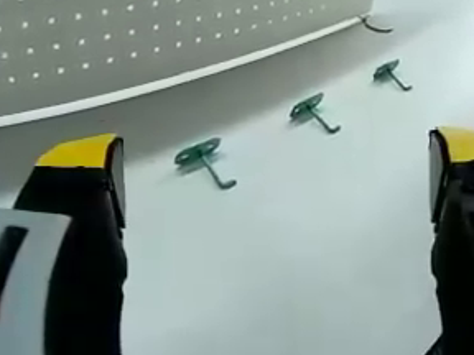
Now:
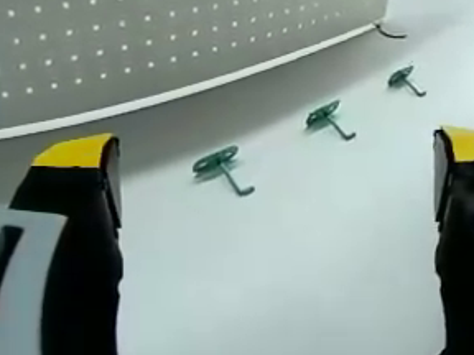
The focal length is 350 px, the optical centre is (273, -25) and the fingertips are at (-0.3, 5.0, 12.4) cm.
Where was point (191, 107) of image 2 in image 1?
[173, 98]
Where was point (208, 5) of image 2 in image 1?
out of view
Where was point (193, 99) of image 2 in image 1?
[175, 90]
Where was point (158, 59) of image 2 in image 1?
[141, 50]
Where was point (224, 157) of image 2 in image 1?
[206, 150]
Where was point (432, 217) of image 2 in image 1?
[427, 218]
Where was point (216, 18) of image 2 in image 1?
[200, 9]
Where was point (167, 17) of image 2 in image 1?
[150, 6]
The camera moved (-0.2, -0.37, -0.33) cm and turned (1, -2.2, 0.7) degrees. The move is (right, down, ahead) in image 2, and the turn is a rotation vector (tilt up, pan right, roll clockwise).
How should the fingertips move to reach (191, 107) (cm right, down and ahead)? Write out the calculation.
Match in image 1: (173, 98)
Lens distortion: too large to triangulate
Depth: about 34.8 cm
Right of the camera: about -8.8 cm
Down from the camera: about 14.1 cm
Offset = (right, down, depth) - fingertips = (-8.8, 14.1, 34.8) - (-0.3, 5.0, 12.4) = (-8.5, 9.1, 22.4) cm
If I closed now, would that point be between the fingertips? no
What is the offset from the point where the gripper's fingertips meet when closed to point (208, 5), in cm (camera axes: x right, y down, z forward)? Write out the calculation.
Match in image 1: out of view, so can't triangulate
Depth: about 35.8 cm
Right of the camera: about -6.8 cm
Down from the camera: about 3.1 cm
Offset = (right, down, depth) - fingertips = (-6.8, 3.1, 35.8) - (-0.3, 5.0, 12.4) = (-6.5, -1.9, 23.4) cm
If I closed now, would that point be between the fingertips? no
